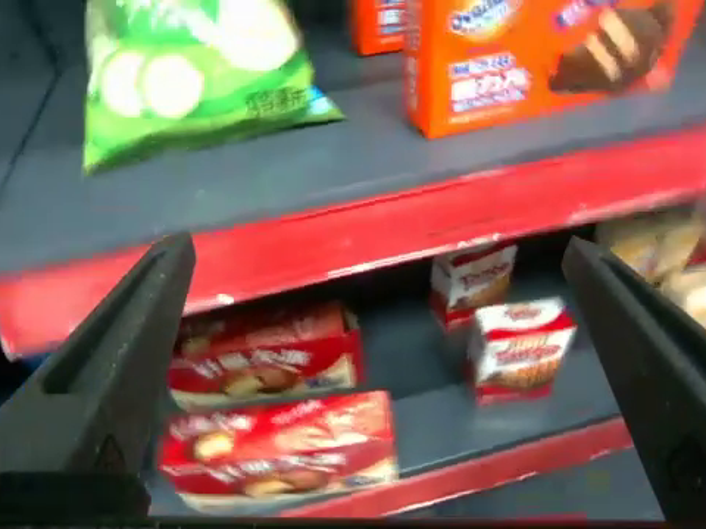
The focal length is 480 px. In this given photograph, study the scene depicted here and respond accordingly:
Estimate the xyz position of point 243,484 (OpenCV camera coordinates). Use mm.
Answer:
(-123, 247, 538)

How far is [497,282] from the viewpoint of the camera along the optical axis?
697 millimetres

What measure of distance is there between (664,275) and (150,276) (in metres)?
0.65

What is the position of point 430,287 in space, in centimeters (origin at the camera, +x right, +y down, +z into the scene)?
(12.4, 3.7, 78.4)

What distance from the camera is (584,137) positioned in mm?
288

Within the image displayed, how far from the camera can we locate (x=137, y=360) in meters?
0.09

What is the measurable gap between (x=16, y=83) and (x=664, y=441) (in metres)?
0.50

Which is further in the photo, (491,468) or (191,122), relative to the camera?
(491,468)

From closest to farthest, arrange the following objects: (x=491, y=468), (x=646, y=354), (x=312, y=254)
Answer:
1. (x=646, y=354)
2. (x=312, y=254)
3. (x=491, y=468)

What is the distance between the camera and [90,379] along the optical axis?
77 millimetres

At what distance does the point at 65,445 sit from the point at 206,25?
27.0cm

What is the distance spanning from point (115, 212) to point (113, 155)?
5.0cm

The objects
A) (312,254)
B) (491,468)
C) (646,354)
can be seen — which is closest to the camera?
(646,354)

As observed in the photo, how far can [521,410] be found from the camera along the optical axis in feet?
2.10

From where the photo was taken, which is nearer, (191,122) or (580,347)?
(191,122)

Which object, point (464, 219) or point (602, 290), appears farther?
point (464, 219)

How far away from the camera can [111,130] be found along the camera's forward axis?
29.1 cm

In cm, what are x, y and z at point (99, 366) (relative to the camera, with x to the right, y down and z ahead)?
(-4.2, 1.7, 7.9)

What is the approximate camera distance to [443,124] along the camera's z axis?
296mm

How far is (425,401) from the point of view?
0.66 meters

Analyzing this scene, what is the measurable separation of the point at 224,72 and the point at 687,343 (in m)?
0.27

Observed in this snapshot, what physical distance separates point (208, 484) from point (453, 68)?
1.602 ft

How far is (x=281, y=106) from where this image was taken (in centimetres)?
30.3
